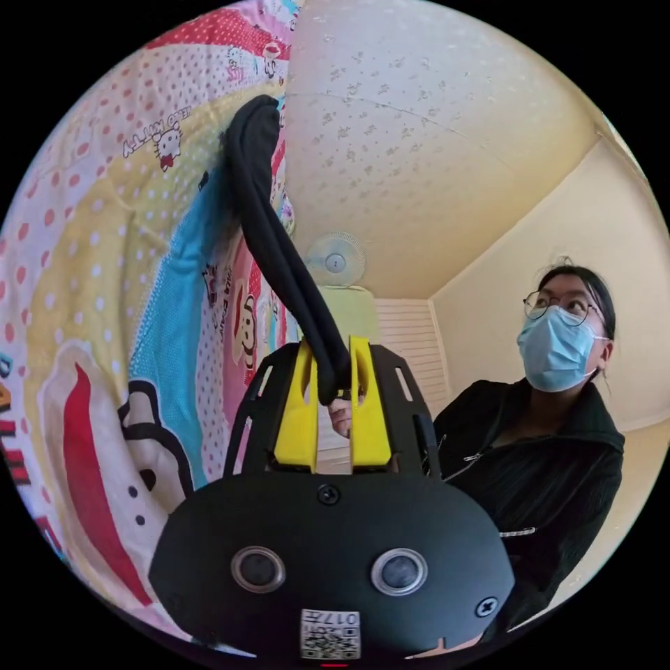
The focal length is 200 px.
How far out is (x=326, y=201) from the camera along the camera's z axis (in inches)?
52.77

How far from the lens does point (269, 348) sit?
778mm

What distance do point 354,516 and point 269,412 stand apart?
5.0 centimetres

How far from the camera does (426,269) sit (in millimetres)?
2463

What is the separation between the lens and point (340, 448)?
2.509 meters

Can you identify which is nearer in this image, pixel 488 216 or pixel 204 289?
pixel 204 289

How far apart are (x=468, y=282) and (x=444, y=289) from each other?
0.605 meters

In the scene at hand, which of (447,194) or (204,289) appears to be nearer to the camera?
(204,289)

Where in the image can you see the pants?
[269, 230]

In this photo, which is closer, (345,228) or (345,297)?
(345,228)

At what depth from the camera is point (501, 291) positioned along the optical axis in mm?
1969

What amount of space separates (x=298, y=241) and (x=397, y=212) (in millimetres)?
962

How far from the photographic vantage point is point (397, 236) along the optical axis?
5.993 feet

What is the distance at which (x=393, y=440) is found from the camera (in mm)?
66

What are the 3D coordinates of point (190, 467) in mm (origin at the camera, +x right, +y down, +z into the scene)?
(-155, 132, 147)

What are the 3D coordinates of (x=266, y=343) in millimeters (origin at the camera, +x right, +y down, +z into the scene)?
(-271, 8, 719)

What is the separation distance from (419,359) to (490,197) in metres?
2.519

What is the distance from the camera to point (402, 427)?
0.071 metres
